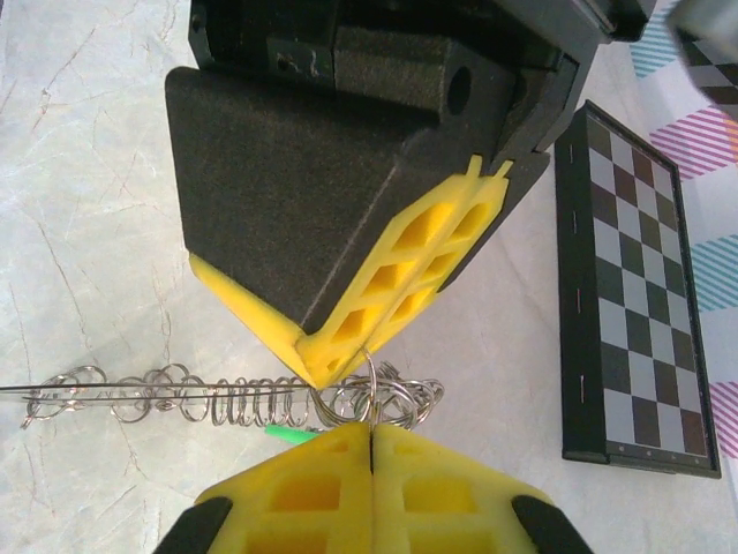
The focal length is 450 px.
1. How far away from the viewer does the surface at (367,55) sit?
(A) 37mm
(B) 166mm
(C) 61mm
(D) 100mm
C
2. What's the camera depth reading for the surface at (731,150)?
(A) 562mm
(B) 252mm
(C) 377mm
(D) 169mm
A
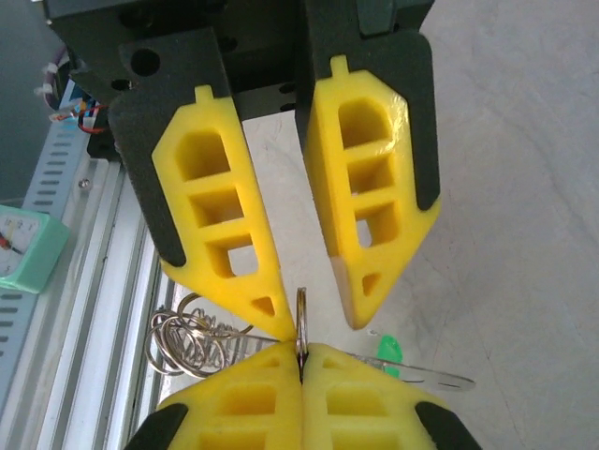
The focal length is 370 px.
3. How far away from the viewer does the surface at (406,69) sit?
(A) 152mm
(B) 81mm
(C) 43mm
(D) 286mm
B
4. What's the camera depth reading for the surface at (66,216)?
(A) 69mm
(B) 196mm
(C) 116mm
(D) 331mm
D
